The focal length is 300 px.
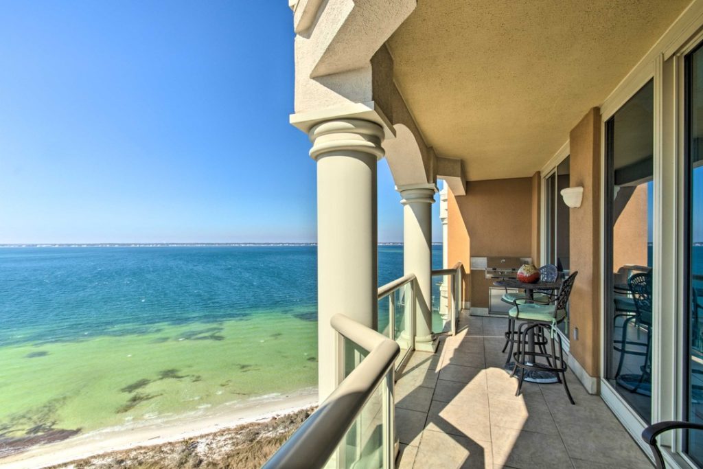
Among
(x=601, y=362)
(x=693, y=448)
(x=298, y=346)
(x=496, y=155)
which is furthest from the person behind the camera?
(x=298, y=346)

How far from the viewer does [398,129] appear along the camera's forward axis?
267 centimetres

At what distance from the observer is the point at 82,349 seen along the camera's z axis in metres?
18.8

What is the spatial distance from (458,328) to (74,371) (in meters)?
19.0

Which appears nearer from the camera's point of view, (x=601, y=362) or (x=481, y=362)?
(x=601, y=362)

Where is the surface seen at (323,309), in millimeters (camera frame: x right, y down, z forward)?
(-155, 418, 1668)

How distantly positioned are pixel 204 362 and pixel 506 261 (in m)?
13.7

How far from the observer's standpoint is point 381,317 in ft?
10.1

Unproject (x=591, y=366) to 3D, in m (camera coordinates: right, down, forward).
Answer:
(2.25, 1.24, 2.80)

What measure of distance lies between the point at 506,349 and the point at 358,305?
11.1 feet

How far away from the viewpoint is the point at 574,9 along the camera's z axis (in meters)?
1.58

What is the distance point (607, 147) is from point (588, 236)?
2.71 feet

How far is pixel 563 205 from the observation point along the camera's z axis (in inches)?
171

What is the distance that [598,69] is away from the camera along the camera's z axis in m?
2.19

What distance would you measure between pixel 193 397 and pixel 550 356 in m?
10.6

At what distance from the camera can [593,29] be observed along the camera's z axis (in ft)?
5.69

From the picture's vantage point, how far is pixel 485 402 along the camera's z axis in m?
2.71

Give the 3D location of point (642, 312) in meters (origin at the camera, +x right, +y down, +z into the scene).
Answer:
(2.08, 0.56, 2.13)

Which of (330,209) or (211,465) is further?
(211,465)

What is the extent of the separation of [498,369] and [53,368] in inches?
838

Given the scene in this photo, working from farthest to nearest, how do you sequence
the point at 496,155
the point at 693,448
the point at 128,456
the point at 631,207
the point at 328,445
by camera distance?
the point at 128,456 > the point at 496,155 > the point at 631,207 > the point at 693,448 > the point at 328,445

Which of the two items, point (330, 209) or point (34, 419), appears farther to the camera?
point (34, 419)

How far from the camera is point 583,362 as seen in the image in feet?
9.86
